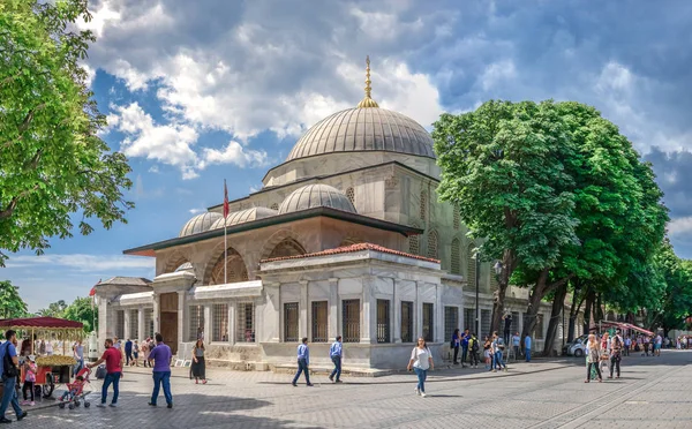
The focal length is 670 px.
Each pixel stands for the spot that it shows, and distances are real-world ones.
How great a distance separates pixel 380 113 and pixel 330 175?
8.39 m

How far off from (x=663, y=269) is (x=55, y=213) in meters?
59.3

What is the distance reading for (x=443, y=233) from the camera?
40844mm

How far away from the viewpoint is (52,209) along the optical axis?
15.7 m

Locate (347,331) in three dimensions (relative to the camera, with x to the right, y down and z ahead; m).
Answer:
(0.06, 4.22, 24.34)

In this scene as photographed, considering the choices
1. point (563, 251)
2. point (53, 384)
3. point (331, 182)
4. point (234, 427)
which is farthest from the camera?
point (331, 182)

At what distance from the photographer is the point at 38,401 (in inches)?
646

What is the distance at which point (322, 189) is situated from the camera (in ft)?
114

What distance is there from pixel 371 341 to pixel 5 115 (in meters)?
13.9

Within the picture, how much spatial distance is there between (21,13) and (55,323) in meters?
9.94

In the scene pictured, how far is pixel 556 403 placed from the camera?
14898mm

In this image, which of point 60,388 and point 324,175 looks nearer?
point 60,388

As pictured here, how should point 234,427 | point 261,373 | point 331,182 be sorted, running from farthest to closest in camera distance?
1. point 331,182
2. point 261,373
3. point 234,427

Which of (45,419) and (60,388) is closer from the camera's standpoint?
(45,419)

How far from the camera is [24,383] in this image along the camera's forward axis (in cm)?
1612

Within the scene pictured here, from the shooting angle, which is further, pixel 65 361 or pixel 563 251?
pixel 563 251

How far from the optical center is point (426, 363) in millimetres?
16641

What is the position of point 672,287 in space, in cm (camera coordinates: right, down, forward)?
(3256, 729, 6719)

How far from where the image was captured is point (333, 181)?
40625mm

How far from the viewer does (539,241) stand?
96.8ft

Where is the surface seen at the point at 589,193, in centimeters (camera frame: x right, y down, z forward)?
(1138, -100, 3148)

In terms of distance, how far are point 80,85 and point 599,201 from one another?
23227mm

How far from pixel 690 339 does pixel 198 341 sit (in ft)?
242
